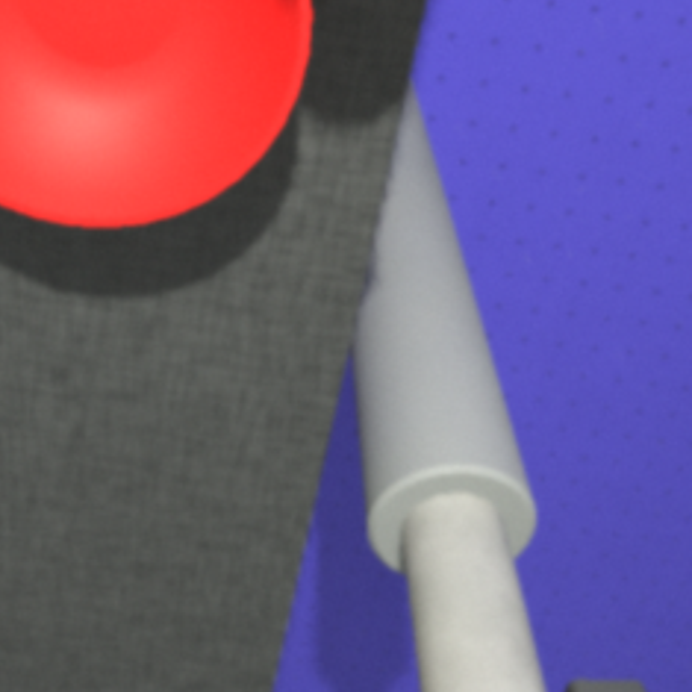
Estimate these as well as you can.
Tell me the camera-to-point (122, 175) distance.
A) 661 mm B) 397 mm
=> B
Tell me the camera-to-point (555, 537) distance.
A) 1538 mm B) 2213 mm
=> A
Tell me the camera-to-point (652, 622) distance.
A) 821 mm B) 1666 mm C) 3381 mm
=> B
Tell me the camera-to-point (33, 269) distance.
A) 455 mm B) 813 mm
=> A
